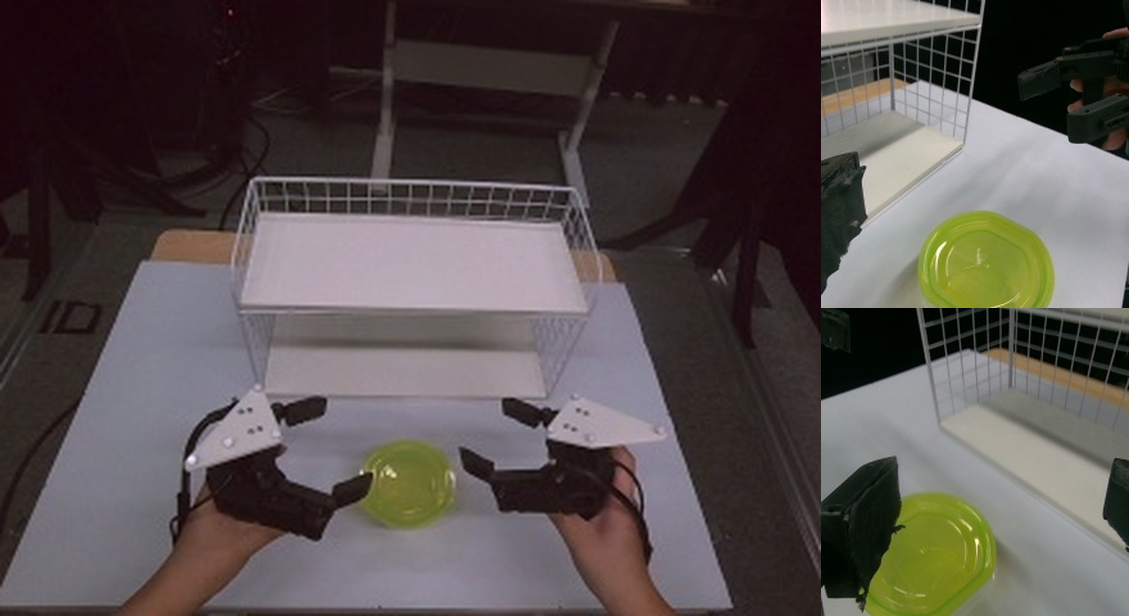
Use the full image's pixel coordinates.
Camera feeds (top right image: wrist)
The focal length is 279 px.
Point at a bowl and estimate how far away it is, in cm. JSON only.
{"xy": [987, 263], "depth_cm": 21.9}
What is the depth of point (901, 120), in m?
0.470
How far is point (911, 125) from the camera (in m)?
0.459
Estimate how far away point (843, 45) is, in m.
0.199
